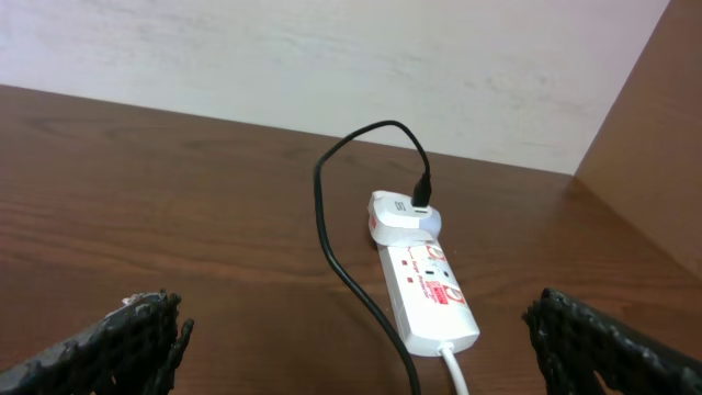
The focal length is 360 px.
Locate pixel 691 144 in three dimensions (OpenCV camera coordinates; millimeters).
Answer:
(474, -71, 487)

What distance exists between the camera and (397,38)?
0.538 meters

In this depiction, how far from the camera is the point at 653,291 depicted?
0.404 meters

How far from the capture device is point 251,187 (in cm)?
43.4

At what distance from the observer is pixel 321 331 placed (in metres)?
0.276

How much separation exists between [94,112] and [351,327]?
1.675 ft

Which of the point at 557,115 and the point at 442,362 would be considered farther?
the point at 557,115

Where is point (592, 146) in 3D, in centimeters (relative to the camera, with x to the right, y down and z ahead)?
(45.4, -9.1, 65.3)

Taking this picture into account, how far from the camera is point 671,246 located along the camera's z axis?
1.631 ft

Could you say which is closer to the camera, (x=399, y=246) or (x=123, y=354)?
(x=123, y=354)

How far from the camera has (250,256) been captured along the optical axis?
0.333m

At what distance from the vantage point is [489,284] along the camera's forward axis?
363 millimetres

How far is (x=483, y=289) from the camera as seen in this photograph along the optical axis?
0.356 meters

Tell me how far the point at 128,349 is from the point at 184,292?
0.765 ft

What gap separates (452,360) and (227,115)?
0.496 m

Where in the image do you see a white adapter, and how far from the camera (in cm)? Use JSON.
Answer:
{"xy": [400, 215], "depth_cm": 35.0}

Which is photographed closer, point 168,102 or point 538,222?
point 538,222

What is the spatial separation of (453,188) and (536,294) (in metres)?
0.208
